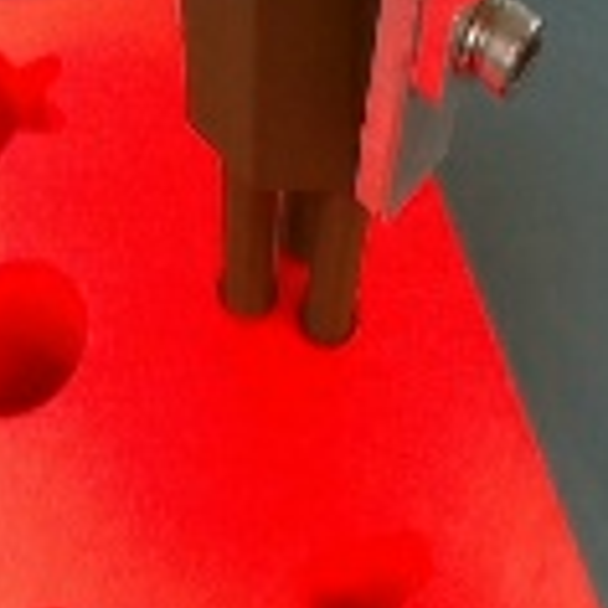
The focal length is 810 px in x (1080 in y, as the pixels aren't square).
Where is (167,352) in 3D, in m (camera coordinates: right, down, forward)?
(-0.032, 0.008, 0.187)

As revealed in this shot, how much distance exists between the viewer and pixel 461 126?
309mm

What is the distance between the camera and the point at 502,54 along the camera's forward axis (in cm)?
10.6

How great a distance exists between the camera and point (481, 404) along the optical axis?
0.609 feet

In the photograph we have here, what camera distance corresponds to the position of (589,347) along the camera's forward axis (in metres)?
0.261

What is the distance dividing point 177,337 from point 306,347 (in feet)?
0.099

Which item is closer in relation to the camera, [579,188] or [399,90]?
[399,90]

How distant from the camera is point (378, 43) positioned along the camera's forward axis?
112 millimetres

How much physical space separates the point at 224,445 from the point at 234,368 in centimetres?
1.6

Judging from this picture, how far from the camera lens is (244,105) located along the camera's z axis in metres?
0.134

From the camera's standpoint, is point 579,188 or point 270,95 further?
point 579,188

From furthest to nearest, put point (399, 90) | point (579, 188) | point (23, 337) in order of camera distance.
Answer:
point (579, 188) > point (23, 337) > point (399, 90)

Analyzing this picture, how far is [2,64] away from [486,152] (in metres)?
0.173

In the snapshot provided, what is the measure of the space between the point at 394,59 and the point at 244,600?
0.088 meters

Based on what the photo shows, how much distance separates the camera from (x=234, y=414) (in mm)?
180

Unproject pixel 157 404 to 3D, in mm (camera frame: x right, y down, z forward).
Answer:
(-33, 17, 180)

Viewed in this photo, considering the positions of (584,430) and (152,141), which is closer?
(152,141)

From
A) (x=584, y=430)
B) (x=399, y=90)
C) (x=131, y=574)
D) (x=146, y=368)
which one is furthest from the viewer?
(x=584, y=430)

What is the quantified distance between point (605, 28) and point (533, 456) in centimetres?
21.4

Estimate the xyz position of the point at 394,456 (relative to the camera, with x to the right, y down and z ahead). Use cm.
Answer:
(1.9, 2.4, 17.8)

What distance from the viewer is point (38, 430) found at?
17.5 cm

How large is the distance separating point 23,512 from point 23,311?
0.170 ft

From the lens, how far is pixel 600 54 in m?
0.336
